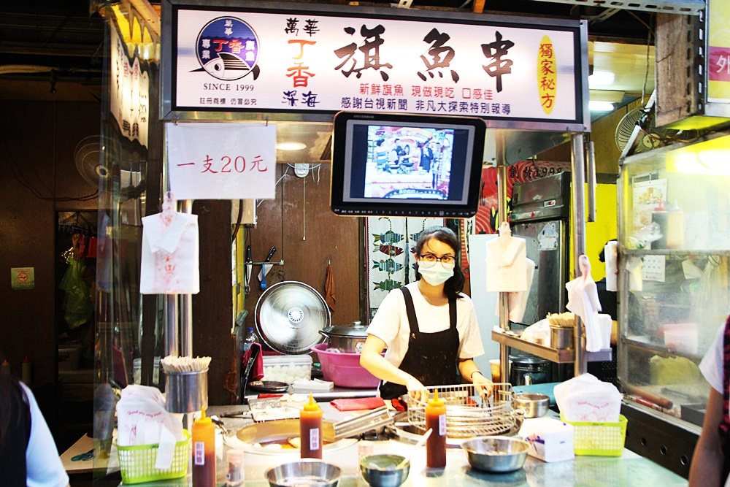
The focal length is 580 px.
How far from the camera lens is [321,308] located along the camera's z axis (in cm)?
513

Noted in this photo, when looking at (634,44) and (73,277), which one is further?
(73,277)

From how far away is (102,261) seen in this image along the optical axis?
2.18 meters

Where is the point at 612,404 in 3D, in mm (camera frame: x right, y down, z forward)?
(966, 626, 2271)

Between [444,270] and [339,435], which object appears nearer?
[339,435]

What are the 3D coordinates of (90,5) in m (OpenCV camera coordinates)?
(-1.03, -0.90, 2.20)

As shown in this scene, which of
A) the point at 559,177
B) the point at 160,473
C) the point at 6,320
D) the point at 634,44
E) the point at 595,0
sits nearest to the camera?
the point at 160,473

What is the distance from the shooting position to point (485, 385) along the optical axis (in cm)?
265

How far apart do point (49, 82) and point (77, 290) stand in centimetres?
225

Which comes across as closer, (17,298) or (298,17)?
(298,17)

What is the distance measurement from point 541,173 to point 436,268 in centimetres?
407

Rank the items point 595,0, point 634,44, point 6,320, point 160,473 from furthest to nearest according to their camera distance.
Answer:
point 6,320 → point 634,44 → point 595,0 → point 160,473

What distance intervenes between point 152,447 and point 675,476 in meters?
1.82

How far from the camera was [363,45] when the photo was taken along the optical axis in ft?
7.38

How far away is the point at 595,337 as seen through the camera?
2277 millimetres

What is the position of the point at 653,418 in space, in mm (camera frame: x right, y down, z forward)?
(1805, 1096, 3645)

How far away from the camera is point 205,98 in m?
2.15

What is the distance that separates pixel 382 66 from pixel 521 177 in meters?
4.80

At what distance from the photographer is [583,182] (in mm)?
2414

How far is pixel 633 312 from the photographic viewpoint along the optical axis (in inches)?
160

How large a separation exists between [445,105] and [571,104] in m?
0.54

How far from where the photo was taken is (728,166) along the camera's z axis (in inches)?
135

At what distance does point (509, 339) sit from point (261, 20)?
1.75 metres
